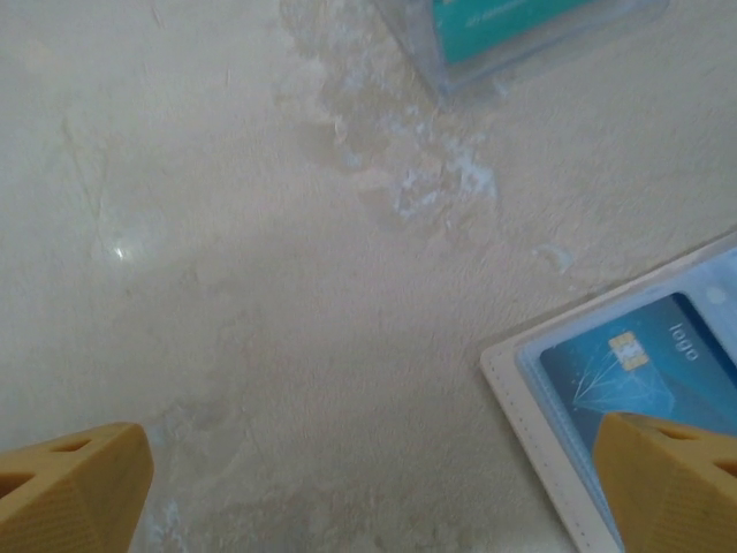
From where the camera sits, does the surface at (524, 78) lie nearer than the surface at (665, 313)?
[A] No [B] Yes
A

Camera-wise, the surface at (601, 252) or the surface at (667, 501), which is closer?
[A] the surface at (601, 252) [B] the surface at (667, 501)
B

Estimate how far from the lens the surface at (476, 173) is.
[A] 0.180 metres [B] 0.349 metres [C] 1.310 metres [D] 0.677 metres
A

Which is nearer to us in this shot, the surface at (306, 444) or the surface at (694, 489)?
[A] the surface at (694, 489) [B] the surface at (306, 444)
A

